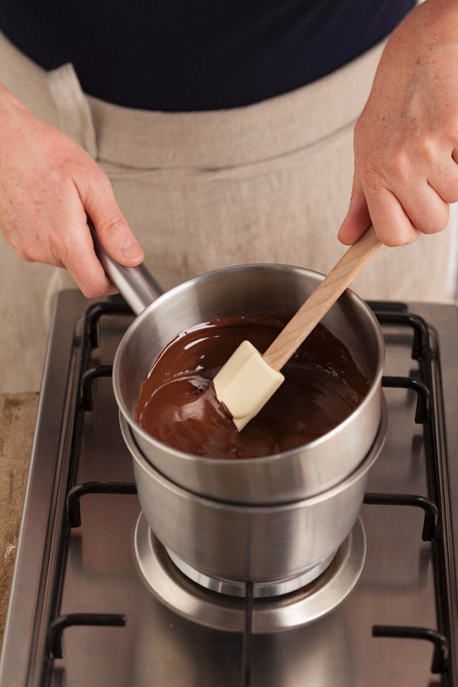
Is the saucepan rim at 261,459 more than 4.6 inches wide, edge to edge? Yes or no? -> yes
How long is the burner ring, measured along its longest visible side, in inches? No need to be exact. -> 5 inches
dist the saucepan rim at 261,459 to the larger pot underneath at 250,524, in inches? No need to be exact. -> 2 inches
